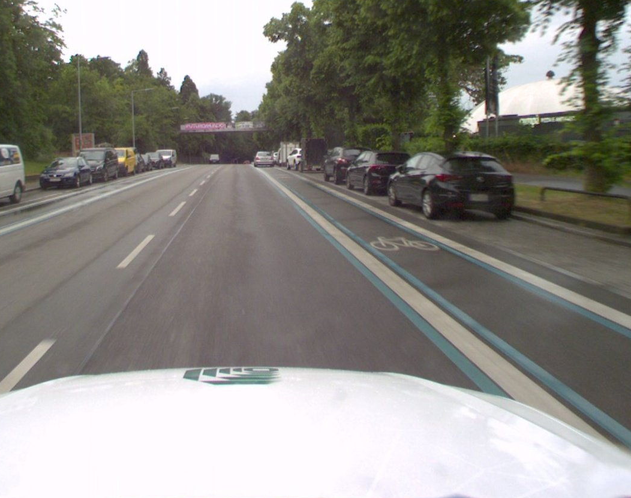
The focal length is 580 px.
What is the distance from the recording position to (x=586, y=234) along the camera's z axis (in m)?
11.0

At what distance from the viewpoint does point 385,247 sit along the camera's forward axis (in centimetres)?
906

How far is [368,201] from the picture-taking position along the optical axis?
53.7ft

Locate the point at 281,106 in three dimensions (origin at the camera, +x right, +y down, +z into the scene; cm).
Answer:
(-405, -1608, 6526)

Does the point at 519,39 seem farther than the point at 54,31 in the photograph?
No

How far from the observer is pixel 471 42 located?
2073 cm

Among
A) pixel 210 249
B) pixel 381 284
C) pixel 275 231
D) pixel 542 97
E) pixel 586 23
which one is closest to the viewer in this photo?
pixel 381 284

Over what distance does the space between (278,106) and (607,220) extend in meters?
60.0

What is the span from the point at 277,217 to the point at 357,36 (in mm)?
16958

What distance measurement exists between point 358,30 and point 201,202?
1433cm

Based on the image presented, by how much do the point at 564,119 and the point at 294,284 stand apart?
27.8 ft

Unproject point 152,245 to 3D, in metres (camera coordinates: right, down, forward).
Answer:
(-2.60, -0.04, 9.01)

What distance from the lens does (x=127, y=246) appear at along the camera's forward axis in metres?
9.05

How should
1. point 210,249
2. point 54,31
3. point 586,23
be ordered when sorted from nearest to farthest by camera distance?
point 210,249, point 586,23, point 54,31

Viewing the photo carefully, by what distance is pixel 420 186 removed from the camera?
1349 cm

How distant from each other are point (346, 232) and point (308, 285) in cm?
419

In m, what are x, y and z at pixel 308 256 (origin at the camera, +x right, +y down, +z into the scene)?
(-0.16, 0.09, 8.35)

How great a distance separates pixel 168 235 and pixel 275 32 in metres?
26.8

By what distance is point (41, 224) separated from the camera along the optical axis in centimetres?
1206

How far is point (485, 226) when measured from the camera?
11.7 metres

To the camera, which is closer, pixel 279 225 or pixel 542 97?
pixel 279 225

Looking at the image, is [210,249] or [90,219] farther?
[90,219]

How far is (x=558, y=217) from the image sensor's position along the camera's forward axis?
12.4 metres
